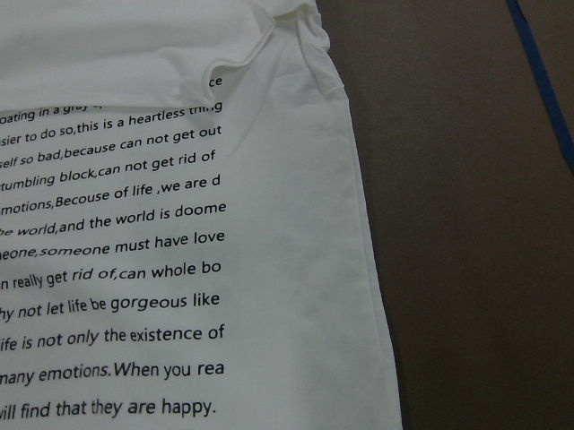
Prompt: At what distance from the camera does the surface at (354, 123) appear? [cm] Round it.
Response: 32 centimeters.

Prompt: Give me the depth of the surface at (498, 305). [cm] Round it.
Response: 26 centimeters.

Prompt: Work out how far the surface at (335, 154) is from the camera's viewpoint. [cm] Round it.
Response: 31 centimeters.

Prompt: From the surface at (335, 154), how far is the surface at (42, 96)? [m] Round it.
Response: 0.27 meters.

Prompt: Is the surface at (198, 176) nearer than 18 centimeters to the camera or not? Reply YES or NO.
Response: NO.

